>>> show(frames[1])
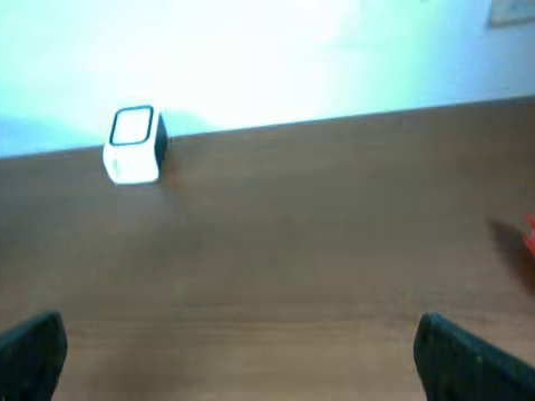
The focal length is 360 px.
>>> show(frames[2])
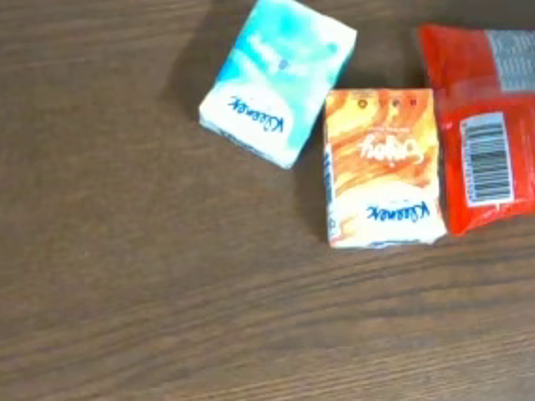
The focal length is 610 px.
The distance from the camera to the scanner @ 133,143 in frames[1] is 603 millimetres.
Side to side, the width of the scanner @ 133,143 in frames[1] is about 106 millimetres.
